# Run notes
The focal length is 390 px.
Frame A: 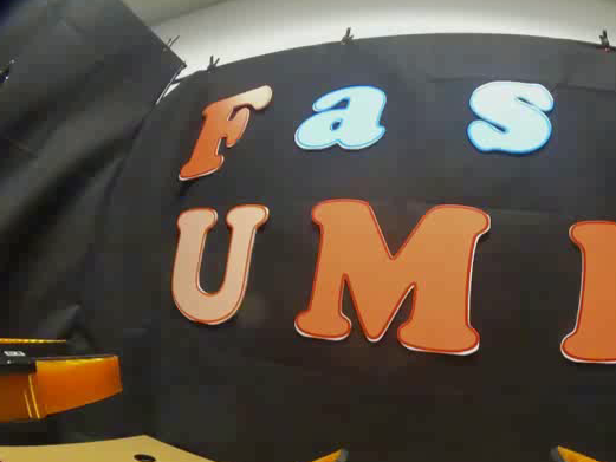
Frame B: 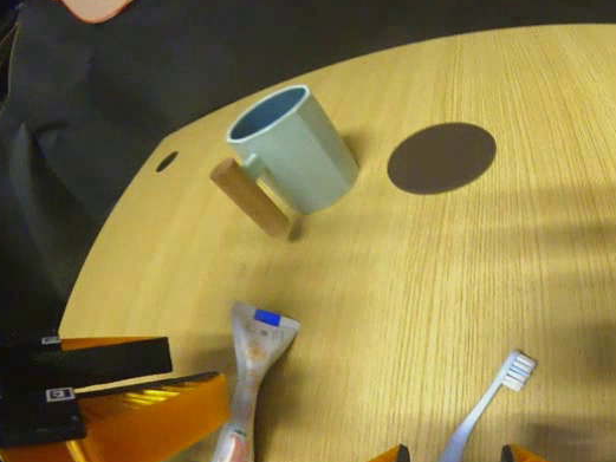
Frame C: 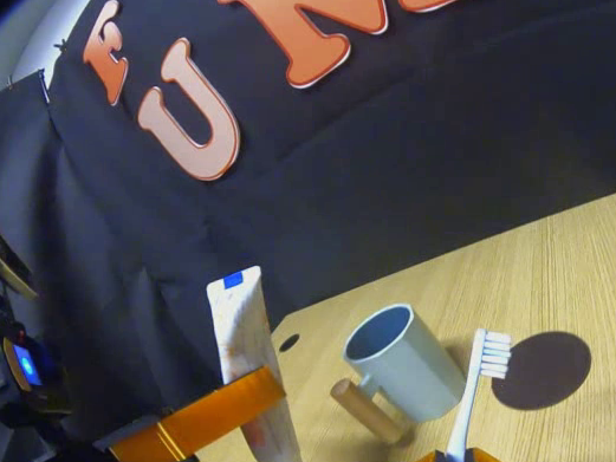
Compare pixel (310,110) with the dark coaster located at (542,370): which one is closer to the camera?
the dark coaster located at (542,370)

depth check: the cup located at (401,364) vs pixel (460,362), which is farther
pixel (460,362)

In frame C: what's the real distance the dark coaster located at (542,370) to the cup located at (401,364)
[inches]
approximately 4.7 inches

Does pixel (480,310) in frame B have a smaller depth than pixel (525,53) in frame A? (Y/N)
Y

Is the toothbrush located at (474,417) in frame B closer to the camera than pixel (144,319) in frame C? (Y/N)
Y

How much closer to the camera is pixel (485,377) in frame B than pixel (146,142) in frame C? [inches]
25.0 inches

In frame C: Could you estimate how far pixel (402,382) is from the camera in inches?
approximately 10.6 inches

